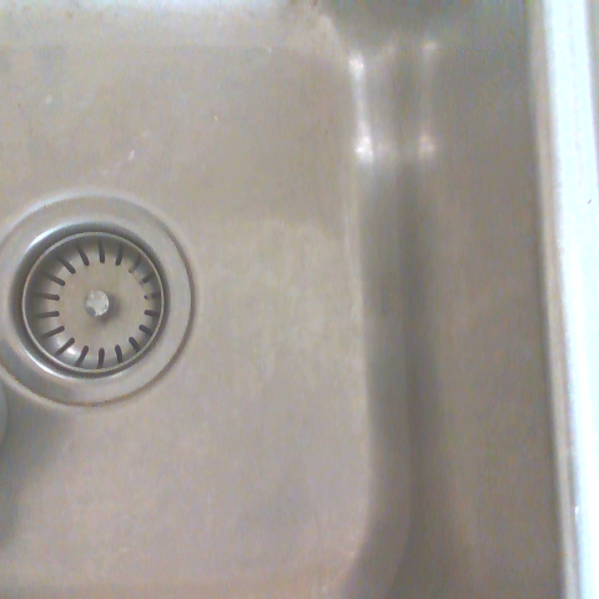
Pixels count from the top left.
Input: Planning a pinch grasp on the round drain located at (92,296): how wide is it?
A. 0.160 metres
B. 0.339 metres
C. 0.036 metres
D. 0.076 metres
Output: D
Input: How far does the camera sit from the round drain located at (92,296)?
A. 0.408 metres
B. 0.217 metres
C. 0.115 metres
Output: A
